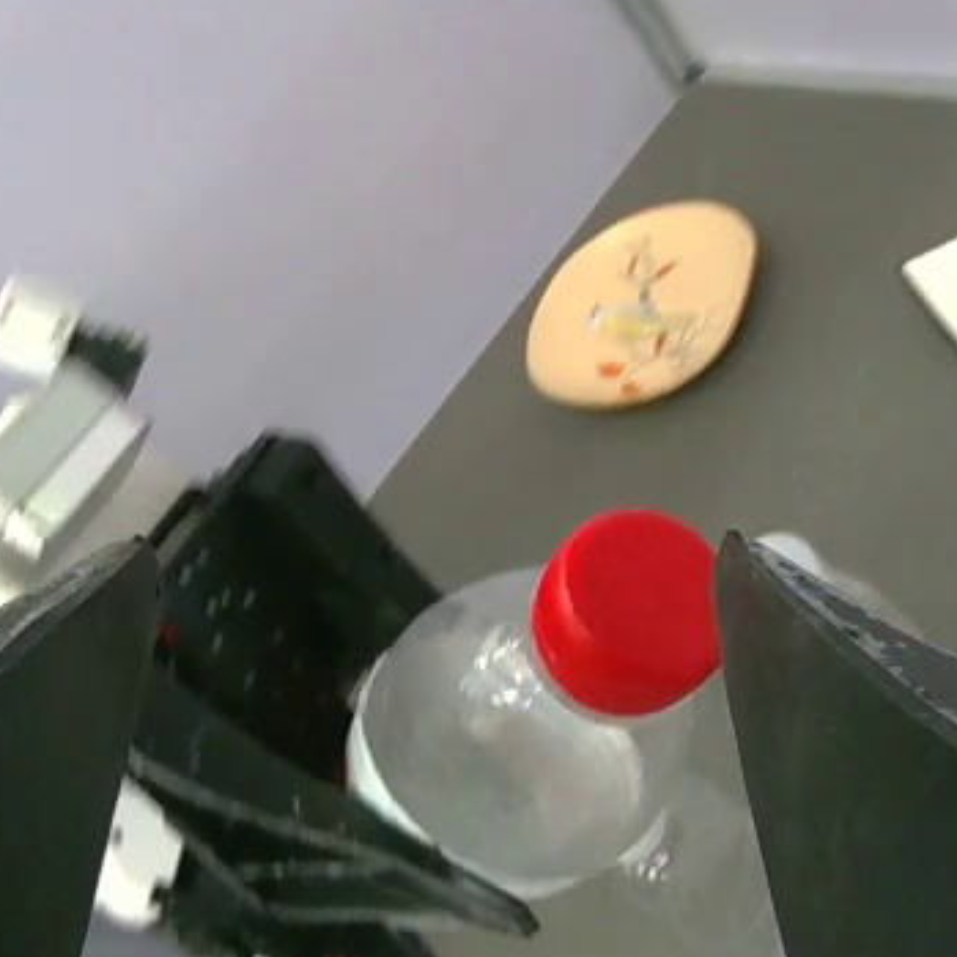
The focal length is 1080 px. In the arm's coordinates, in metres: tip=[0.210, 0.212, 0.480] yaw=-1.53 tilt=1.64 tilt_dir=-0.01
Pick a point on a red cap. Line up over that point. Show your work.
Red cap: pixel (632, 610)
Spot straight below the gripper: (548, 660)
Error right in the picture ≈ 0.015 m
Error up in the picture ≈ 0.004 m
Picture right, in the arm's axes = (cos(yaw), sin(yaw)) = (cos(-1.53), sin(-1.53)) = (0.041, -0.999)
Picture up, in the arm's axes = (-sin(yaw), cos(yaw)) = (0.999, 0.041)
Move = error right × picture right + error up × picture up = 0.015 × (0.041, -0.999) + 0.004 × (0.999, 0.041) = (0.005, -0.015) m
Target = tip + move = (0.210, 0.212) + (0.005, -0.015) = (0.215, 0.197) m
Distance to move = √(0.005² + (-0.015)²) = 0.016 m
Lined up already (within 0.02 m)? 0.016 < 0.02, so yes
